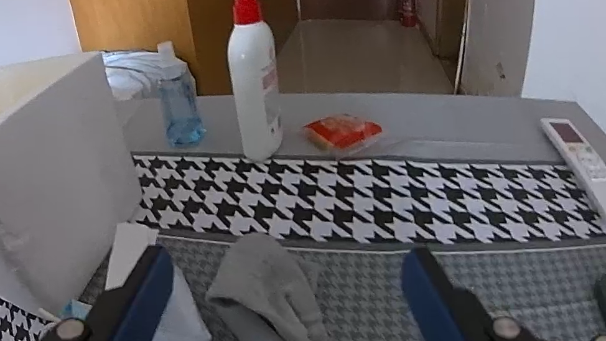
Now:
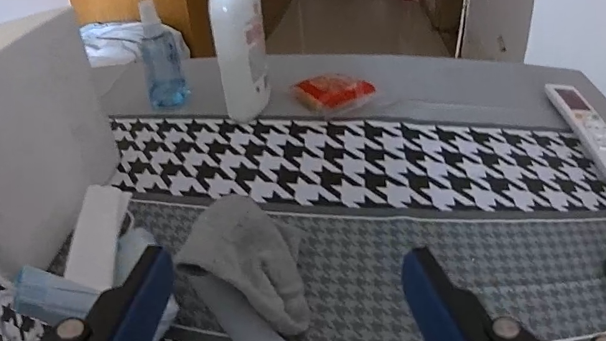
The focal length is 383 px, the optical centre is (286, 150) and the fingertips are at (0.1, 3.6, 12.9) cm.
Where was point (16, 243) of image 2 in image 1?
[51, 277]
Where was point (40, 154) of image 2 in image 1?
[72, 194]
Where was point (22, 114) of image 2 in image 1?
[57, 156]
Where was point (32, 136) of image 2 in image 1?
[65, 177]
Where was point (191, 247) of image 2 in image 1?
[221, 282]
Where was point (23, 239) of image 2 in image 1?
[58, 273]
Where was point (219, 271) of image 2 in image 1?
[249, 303]
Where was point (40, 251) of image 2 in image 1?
[73, 284]
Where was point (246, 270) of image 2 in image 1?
[272, 302]
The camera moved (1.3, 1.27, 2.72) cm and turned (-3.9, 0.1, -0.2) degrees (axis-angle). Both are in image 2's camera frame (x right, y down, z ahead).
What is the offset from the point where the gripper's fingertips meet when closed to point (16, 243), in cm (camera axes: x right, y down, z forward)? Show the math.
Same point in image 1: (51, 277)
Lens distortion: too large to triangulate
Depth ≈ 21.5 cm
Right of the camera ≈ -19.2 cm
Down from the camera ≈ 6.6 cm
Offset = (right, down, depth) - fingertips = (-19.2, 6.6, 21.5) - (0.1, 3.6, 12.9) = (-19.3, 3.0, 8.6) cm
Would the fingertips close on that exact spot? no
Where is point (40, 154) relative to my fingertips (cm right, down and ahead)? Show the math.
Same point in image 1: (72, 194)
Lens distortion: too large to triangulate
Depth ≈ 24.0 cm
Right of the camera ≈ -18.3 cm
Down from the camera ≈ 0.3 cm
Offset = (right, down, depth) - fingertips = (-18.3, 0.3, 24.0) - (0.1, 3.6, 12.9) = (-18.4, -3.3, 11.1) cm
Would the fingertips close on that exact spot? no
